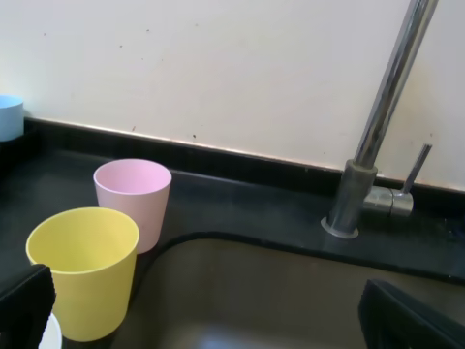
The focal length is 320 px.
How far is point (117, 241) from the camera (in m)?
0.264
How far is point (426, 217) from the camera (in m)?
0.463
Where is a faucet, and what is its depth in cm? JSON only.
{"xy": [359, 197], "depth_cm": 37.7}
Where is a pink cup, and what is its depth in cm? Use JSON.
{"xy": [132, 179], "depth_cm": 35.0}
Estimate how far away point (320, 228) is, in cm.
41.1
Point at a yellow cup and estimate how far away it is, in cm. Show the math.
Location: (82, 242)
Endpoints: (68, 210), (119, 324)
Apparent span = √((119 - 68)² + (324 - 210)²) = 125 px
Actual span ≈ 10.0 cm
Distance from the camera = focal length · actual span / apparent span = 320 · 10.0 / 125 = 25.6 cm
